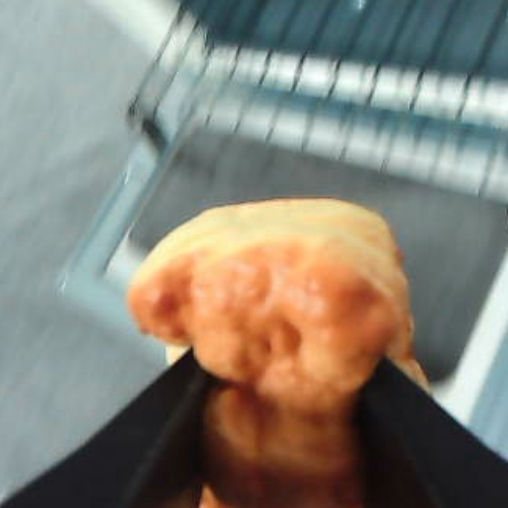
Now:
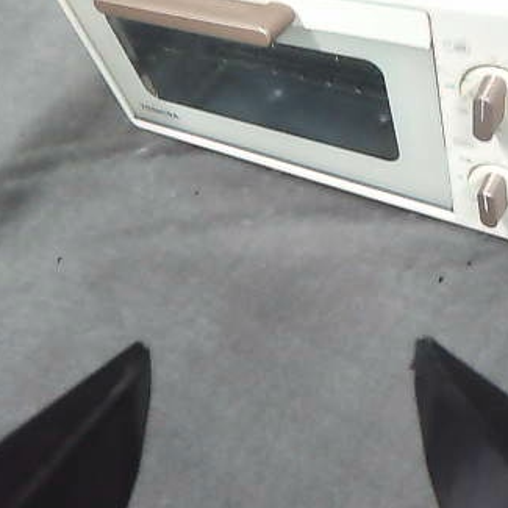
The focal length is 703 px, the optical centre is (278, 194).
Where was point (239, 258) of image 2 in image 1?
hidden
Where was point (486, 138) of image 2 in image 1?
out of view
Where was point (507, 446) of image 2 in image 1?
on the gripper
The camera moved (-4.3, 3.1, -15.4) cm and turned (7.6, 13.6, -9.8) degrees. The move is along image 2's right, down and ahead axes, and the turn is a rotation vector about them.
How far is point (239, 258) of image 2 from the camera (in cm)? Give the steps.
In image 1: hidden, so can't triangulate
Estimated depth: about 52.7 cm
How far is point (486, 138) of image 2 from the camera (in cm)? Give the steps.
In image 1: out of view, so can't triangulate
Estimated depth: about 36.5 cm
